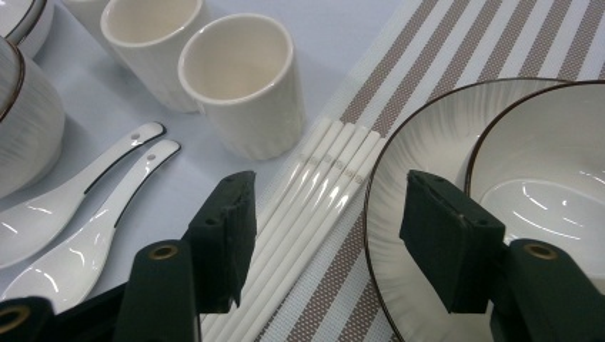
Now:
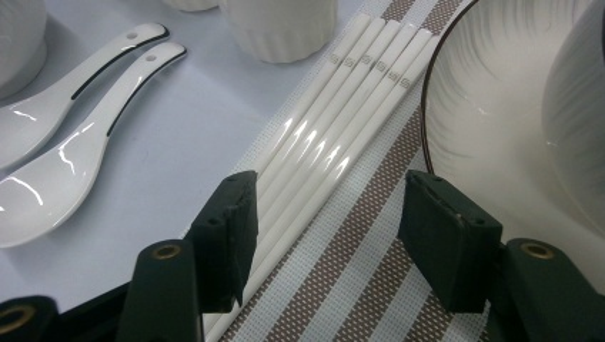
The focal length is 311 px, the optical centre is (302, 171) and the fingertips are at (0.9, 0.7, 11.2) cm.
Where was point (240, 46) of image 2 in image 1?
[224, 144]
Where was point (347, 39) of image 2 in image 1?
[312, 139]
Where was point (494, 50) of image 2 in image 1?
[427, 154]
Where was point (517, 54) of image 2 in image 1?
[446, 155]
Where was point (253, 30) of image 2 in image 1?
[232, 133]
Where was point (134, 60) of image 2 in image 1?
[139, 158]
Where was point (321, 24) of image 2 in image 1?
[289, 128]
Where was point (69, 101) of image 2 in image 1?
[81, 196]
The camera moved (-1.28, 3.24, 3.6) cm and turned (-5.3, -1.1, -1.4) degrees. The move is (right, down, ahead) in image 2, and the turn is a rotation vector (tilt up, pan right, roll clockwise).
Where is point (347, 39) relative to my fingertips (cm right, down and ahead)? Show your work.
In image 1: (312, 139)
Lens distortion: small
Without the rotation = (312, 139) rotated by (5.3, 1.1, 1.4) degrees = (319, 110)
Disparity in y = 110 - 39 = 71 px
Pixels from centre = 110 - 171 = -61 px
Depth = (focal length * move down - pixels from centre * move ahead) / disparity = (311 * 3.24 - (-61) * 3.6) / 71 = (1007.64 - (-219.6)) / 71 = 1227.24 / 71 = 17.3 cm
Right of the camera = (x - centre x) * depth / focal length = (347 - 302) * 17.3 / 311 = 2.5 cm
Down from the camera = (y - centre y) * depth / focal length = (39 - 171) * 17.3 / 311 = -7.3 cm
From the fingertips = (right, down, depth) - fingertips = (2.5, -7.3, 17.3) - (0.9, 0.7, 11.2) = (1.6, -8.0, 6.1) cm
Between the fingers? no
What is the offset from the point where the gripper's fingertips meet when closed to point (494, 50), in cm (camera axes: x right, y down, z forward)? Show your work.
In image 1: (427, 154)
Lens distortion: small
Without the rotation = (427, 154) rotated by (5.3, 1.1, 1.4) degrees = (436, 128)
Disparity in y = 128 - 50 = 78 px
Pixels from centre = 128 - 171 = -43 px
Depth = (focal length * move down - pixels from centre * move ahead) / disparity = (311 * 3.24 - (-43) * 3.6) / 78 = (1007.64 - (-154.8)) / 78 = 1162.44 / 78 = 14.9 cm
Right of the camera = (x - centre x) * depth / focal length = (494 - 302) * 14.9 / 311 = 9.2 cm
Down from the camera = (y - centre y) * depth / focal length = (50 - 171) * 14.9 / 311 = -5.8 cm
From the fingertips = (right, down, depth) - fingertips = (9.2, -5.8, 14.9) - (0.9, 0.7, 11.2) = (8.3, -6.5, 3.7) cm
Between the fingers? no
